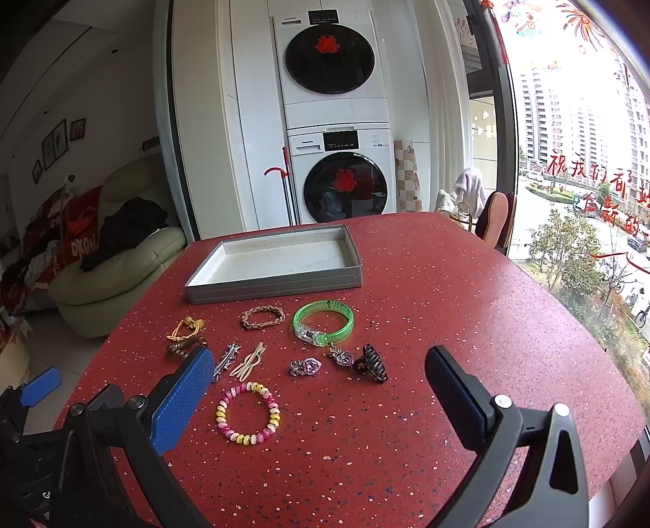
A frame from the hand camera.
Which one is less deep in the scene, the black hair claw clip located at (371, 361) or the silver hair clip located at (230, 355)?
The black hair claw clip is closer.
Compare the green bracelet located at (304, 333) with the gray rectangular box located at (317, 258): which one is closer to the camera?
the green bracelet
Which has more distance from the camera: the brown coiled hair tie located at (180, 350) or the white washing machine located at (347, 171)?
The more distant is the white washing machine.
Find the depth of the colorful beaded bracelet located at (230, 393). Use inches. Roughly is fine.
About 9 in from the camera.
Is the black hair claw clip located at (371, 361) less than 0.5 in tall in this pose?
No.
